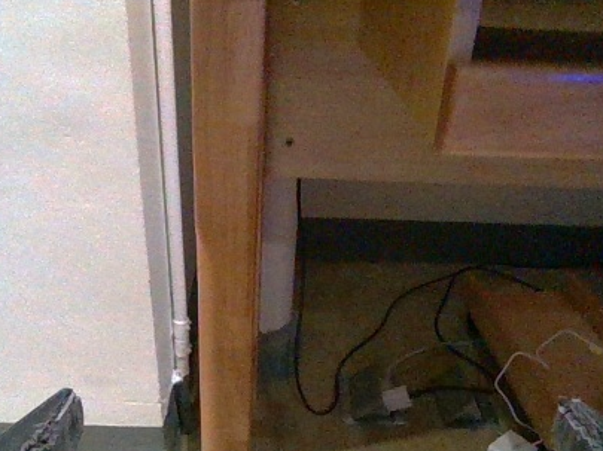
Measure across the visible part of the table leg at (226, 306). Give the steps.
True span ≈ 4.0 cm
Opposite edges: (198, 307), (258, 306)
Span in the image = √((258 − 198)² + (307 − 306)²) = 60 px
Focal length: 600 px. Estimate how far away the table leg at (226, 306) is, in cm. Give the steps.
Depth = focal length × true span ÷ span in the image = 600 × 4.0 ÷ 60 = 40.0 cm
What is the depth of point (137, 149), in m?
0.651
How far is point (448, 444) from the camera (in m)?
1.009
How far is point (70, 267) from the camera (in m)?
0.729
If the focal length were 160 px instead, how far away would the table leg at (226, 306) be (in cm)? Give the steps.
Depth = focal length × true span ÷ span in the image = 160 × 4.0 ÷ 60 = 10.7 cm
